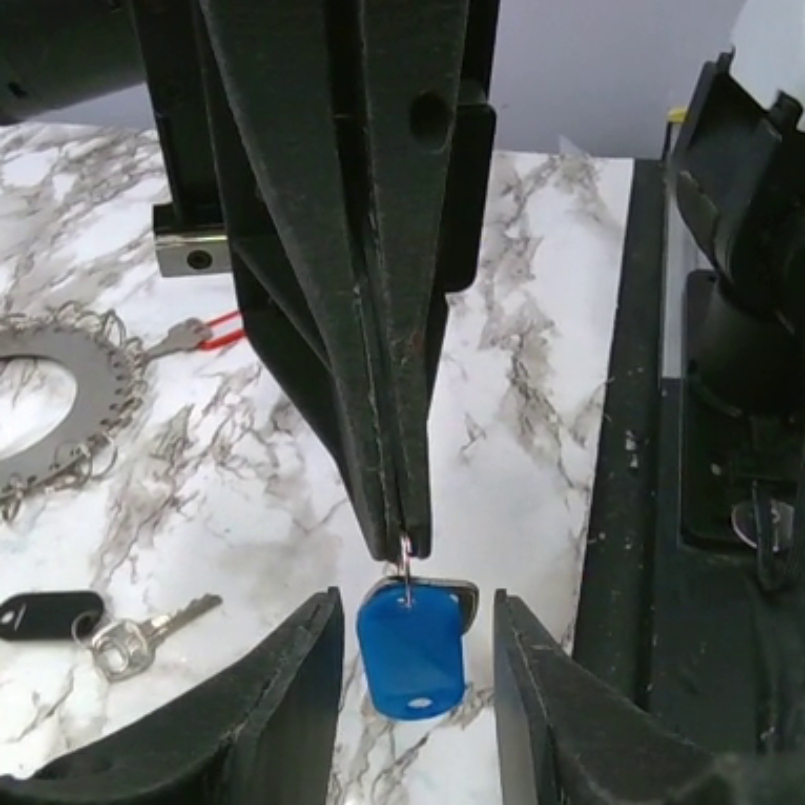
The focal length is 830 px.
If a torch held at the camera lights two identical objects, which ends up lit more weakly, the black tag near 36,614 or the blue key near 410,631? Answer in JSON.
Answer:
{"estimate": "the black tag"}
If the arm jogs its gripper a bit to the left in the camera image, does that move it away from or toward the black tag near 36,614? Answer in JSON.
Answer:
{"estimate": "toward"}
If a robot misplaced the black tag near 36,614 onto the blue key near 410,631's location, which direction in the image fixes it, right or left? Answer in JSON.
Answer:
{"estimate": "left"}
Suppose a leash fixed at the camera lets a toy go as far as the blue key near 410,631 at most. Could the toy get to the black tag near 36,614? Answer in JSON.
Answer:
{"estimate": "no"}
